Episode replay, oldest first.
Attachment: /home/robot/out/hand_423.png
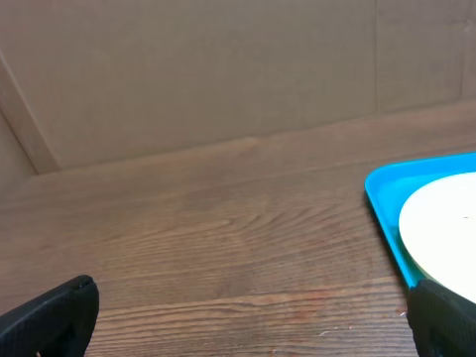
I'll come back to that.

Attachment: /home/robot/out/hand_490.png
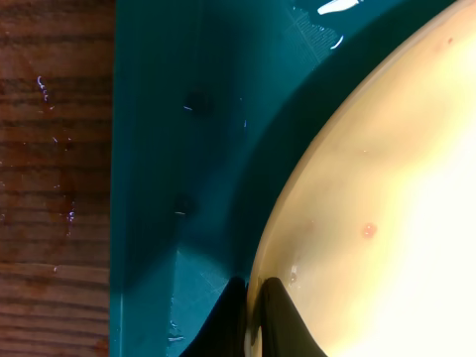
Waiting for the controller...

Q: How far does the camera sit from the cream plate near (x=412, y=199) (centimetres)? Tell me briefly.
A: 8.9 centimeters, roughly.
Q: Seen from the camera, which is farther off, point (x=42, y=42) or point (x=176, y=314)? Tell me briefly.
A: It would be point (x=176, y=314).
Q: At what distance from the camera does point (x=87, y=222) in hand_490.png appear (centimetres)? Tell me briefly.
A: That's 9.7 centimeters.
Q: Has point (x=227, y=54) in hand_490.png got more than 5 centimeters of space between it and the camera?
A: Yes.
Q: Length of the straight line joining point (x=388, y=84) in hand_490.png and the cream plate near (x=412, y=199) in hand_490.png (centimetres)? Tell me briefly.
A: That's roughly 3.3 centimeters.
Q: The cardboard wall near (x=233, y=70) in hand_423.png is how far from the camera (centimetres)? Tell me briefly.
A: The camera is 56.6 centimeters from the cardboard wall near (x=233, y=70) in hand_423.png.
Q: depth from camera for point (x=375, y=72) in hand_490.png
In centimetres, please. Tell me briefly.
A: Point (x=375, y=72) in hand_490.png sits about 8.0 centimeters away.
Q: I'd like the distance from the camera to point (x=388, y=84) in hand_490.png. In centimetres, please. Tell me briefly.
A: It's about 8.0 centimeters away.
